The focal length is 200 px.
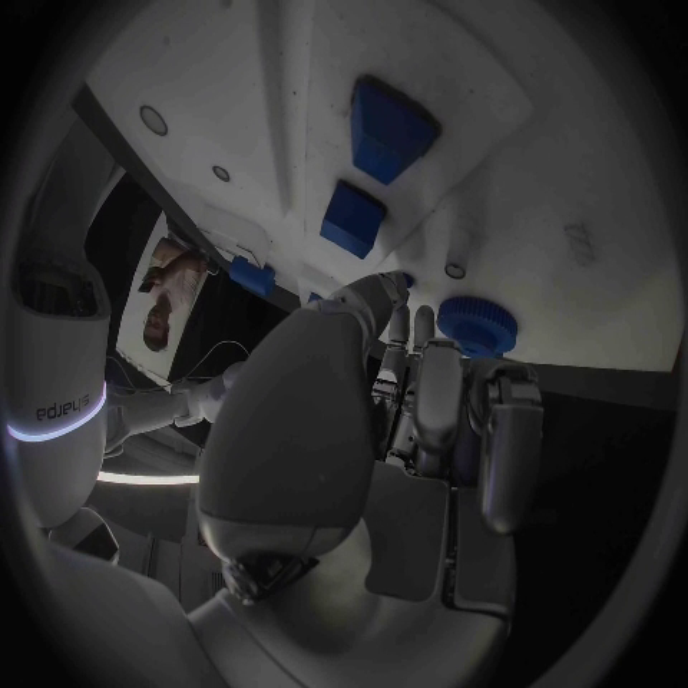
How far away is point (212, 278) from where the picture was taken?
1.324 metres

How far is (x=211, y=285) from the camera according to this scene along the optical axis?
4.259 ft

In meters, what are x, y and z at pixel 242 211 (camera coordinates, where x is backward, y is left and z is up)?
(-0.130, 0.084, 0.087)

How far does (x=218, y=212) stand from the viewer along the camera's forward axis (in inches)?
5.41

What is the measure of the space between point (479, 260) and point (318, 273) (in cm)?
14.1

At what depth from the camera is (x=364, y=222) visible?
0.068 metres

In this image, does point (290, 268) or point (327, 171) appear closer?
point (327, 171)

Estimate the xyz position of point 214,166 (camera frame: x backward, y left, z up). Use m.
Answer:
(-0.075, 0.073, 0.079)

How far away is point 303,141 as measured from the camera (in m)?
0.061

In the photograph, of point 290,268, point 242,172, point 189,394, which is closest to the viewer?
point 242,172

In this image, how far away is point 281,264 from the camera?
8.30 inches

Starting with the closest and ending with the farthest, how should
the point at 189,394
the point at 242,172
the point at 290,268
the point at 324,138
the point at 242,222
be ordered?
the point at 324,138, the point at 242,172, the point at 242,222, the point at 290,268, the point at 189,394

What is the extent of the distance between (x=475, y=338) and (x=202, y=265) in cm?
158.6

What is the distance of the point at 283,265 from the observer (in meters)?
0.214

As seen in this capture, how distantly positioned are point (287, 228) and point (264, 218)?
0.020 metres

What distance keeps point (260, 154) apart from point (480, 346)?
148 mm

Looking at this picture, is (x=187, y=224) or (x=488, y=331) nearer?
(x=488, y=331)

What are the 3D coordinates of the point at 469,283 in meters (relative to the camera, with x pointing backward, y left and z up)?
(-0.095, -0.070, 0.028)

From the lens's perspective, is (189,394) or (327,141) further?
(189,394)

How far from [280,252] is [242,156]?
0.386ft

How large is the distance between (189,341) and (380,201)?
1734mm

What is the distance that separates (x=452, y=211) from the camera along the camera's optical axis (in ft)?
0.208

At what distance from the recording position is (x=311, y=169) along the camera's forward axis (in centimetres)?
6.4
